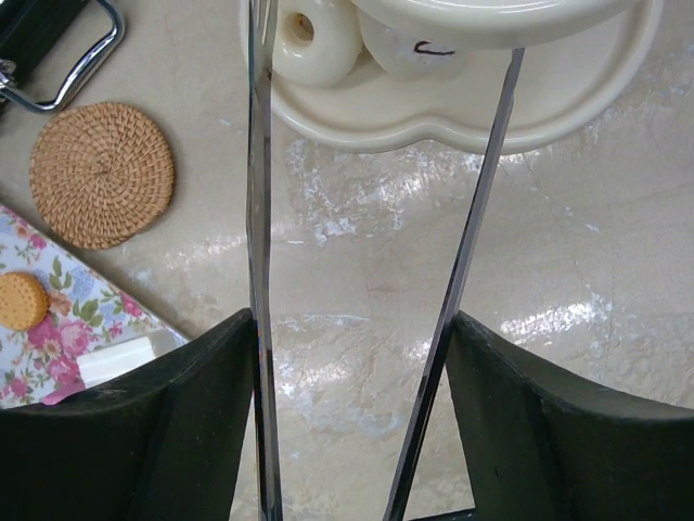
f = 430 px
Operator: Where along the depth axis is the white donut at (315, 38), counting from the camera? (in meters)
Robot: About 0.241 m
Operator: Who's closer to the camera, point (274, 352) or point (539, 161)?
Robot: Point (539, 161)
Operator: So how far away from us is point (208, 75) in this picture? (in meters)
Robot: About 0.300 m
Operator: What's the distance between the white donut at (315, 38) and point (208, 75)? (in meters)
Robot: About 0.100 m
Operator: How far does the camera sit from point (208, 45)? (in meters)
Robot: About 0.297 m
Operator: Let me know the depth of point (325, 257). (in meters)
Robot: About 0.304 m
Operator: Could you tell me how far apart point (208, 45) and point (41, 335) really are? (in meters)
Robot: About 0.272 m
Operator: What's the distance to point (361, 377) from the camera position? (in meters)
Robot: About 0.312 m
